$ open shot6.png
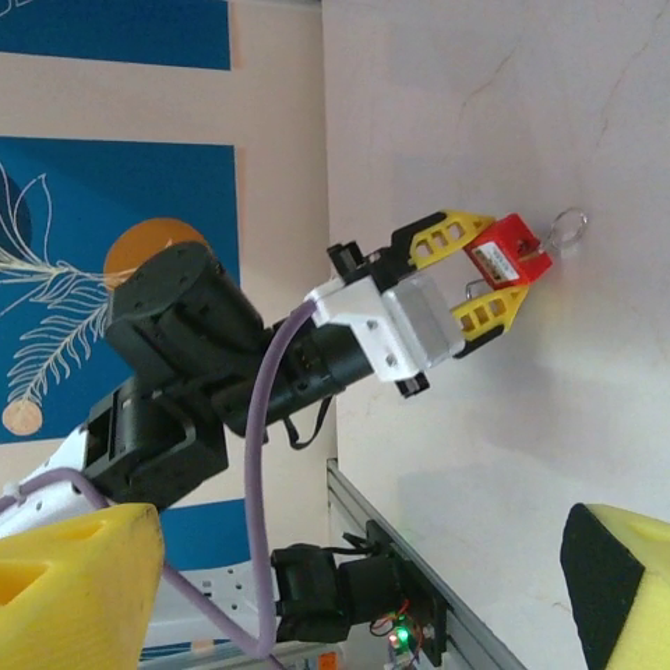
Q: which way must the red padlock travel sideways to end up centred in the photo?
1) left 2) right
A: 1
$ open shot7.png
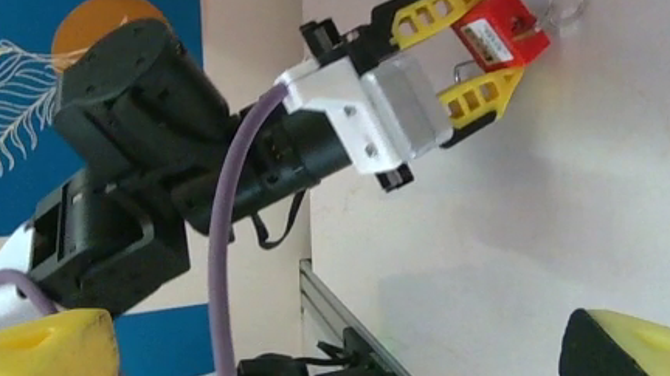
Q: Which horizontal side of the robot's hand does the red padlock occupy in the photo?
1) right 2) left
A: 1
